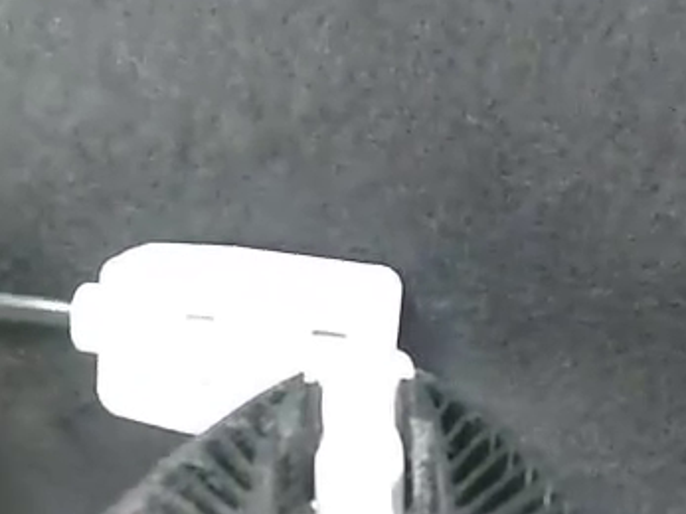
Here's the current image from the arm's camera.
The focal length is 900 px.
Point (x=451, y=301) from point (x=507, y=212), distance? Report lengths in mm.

I'd say 19 millimetres.

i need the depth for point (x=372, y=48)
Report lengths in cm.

The camera is 15.2 centimetres from point (x=372, y=48).

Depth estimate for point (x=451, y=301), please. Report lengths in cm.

I'd say 15.8 centimetres.

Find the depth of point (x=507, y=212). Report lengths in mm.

Point (x=507, y=212) sits about 153 millimetres away.

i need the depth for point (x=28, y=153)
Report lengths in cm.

It's about 17.0 centimetres away.

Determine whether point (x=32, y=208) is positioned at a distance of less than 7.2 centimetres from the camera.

no

